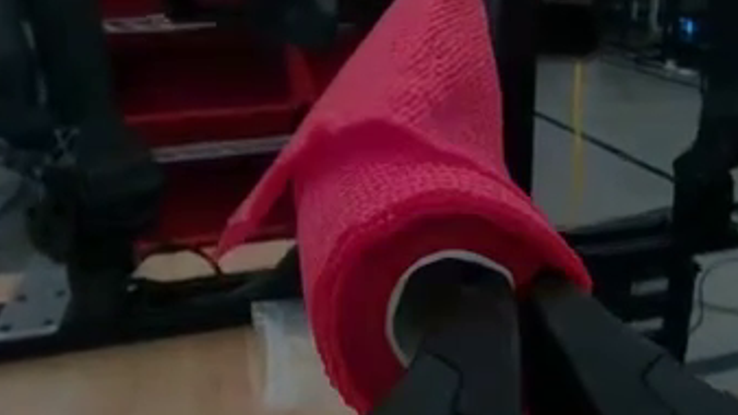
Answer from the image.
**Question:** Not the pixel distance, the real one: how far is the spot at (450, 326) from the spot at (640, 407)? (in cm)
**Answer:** Roughly 2.5 cm.

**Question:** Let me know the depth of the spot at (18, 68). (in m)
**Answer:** Roughly 2.996 m.

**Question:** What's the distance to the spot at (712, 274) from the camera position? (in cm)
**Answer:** Roughly 239.5 cm.

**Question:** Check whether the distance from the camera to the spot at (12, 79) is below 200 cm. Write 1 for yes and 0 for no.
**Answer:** 0

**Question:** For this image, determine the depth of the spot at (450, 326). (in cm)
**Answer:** Roughly 8.1 cm.

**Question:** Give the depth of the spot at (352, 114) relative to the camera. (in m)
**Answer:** Roughly 0.120 m.

